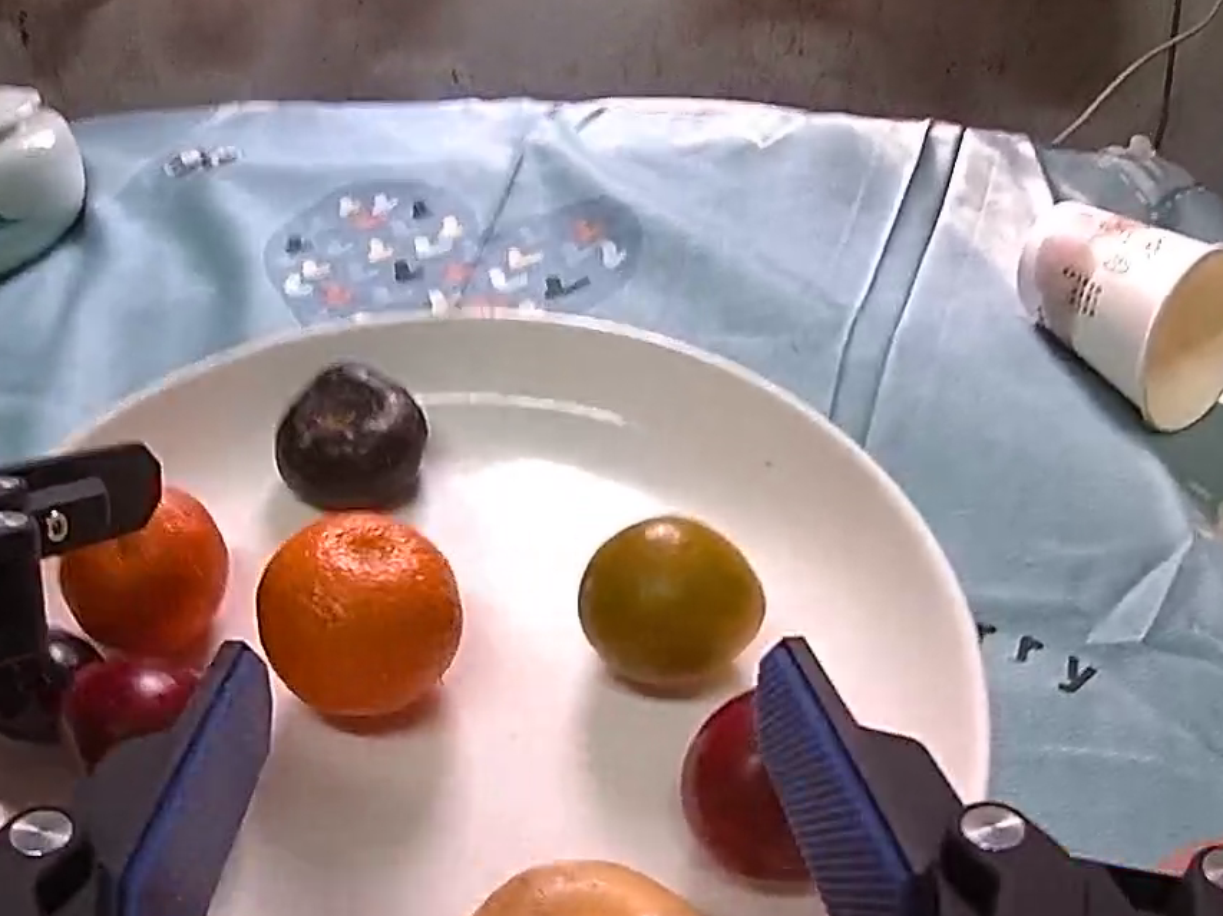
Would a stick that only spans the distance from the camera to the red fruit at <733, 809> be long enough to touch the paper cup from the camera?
no
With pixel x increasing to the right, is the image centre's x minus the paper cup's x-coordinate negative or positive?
negative
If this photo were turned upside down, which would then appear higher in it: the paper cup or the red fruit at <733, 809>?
the red fruit
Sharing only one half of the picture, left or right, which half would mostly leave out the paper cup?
left
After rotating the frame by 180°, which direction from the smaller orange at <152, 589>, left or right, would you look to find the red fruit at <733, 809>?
left
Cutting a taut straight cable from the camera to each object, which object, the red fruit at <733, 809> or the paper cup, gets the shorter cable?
the red fruit
